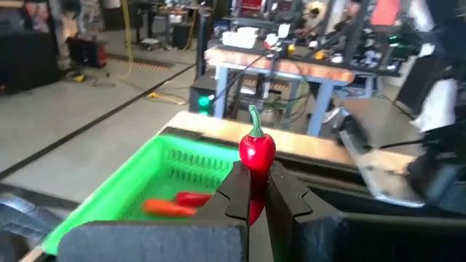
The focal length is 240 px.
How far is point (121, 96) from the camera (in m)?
2.72
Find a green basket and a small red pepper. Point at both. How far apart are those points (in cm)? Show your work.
Green basket: pixel (177, 164), depth ≈ 27.7 cm
Small red pepper: pixel (258, 149), depth ≈ 9.5 cm
Offset in the image plane ≈ 8.3 cm
Depth offset = 27.7 − 9.5 = 18.2 cm
Total distance = √(offset in the image plane² + depth offset²) = √(8.3² + 18.2²) = 20.0 cm
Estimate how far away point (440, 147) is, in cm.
26.6
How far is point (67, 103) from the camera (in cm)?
238.8
